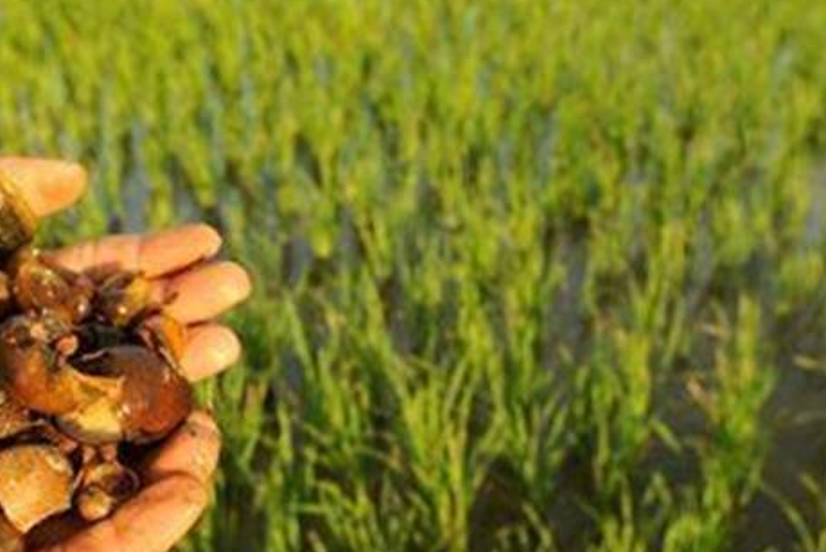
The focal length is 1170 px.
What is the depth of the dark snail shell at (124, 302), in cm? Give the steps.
Edge pixels: (93, 299), (155, 299)
Real span ≈ 2.1 cm
Span in the image = 155 − 93 = 62 px
Distance = focal length × real span / span in the image = 1170 × 2.1 / 62 = 39.6 cm
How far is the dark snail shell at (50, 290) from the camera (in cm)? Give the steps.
Edge pixels: (8, 265), (91, 312)
Real span ≈ 3.2 cm
Span in the image = √((91 − 8)² + (312 − 265)²) = 95 px
Distance = focal length × real span / span in the image = 1170 × 3.2 / 95 = 39.4 cm
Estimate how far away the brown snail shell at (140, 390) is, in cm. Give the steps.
Edge pixels: (102, 349), (162, 440)
Real span ≈ 3.3 cm
Span in the image = √((162 − 102)² + (440 − 349)²) = 109 px
Distance = focal length × real span / span in the image = 1170 × 3.3 / 109 = 35.4 cm
